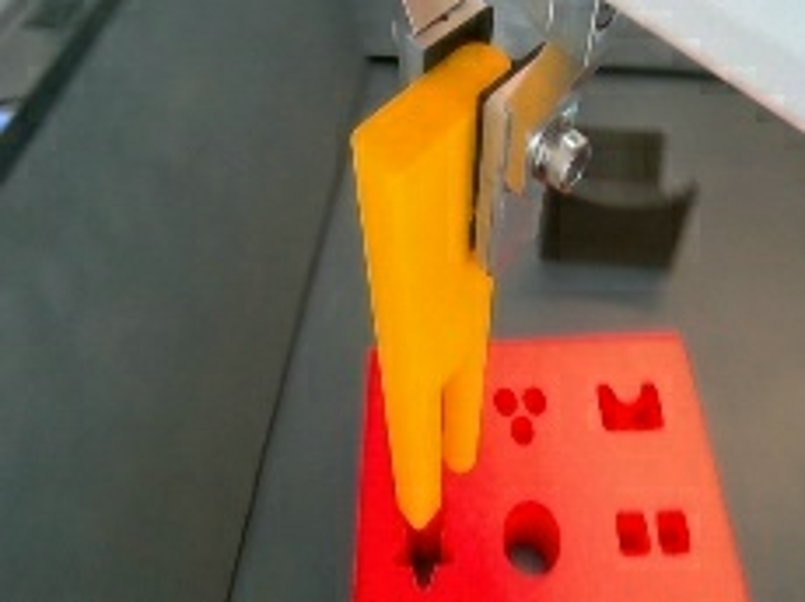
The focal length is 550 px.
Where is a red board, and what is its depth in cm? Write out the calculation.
Pixel: (586, 600)
Edges: (358, 551), (733, 551)
Apparent size = 733 − 358 = 375 px
Physical size ≈ 22.6 cm
Distance from the camera = focal length × physical size ÷ apparent size = 550 × 22.6 ÷ 375 = 33.1 cm
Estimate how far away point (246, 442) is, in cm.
41.1
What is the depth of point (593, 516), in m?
0.34
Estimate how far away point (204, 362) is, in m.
0.40
